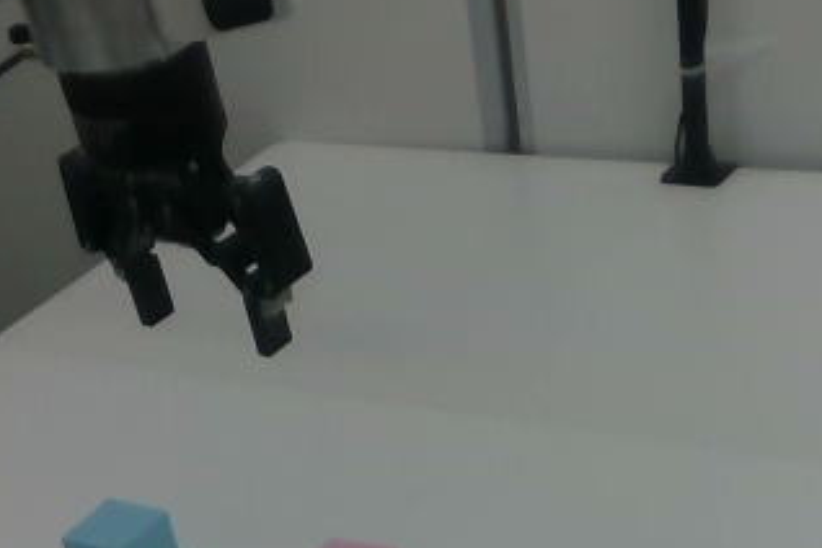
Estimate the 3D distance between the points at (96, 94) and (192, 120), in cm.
4.8
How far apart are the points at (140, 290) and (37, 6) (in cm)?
18.8
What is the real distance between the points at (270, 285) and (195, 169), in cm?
6.9
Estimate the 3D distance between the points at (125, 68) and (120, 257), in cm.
13.6
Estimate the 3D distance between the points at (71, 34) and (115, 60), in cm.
2.3
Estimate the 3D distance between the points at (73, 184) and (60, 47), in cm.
12.2
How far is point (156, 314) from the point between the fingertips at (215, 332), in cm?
4.3
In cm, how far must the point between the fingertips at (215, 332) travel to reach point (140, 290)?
5.0
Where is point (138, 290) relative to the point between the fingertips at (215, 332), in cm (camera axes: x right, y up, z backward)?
-4.4, 2.4, -0.4
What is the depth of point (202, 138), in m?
0.79
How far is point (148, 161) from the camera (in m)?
0.78
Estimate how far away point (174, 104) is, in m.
0.77
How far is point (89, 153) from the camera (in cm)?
79.0
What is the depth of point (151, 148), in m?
0.77
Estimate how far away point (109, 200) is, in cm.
87.0
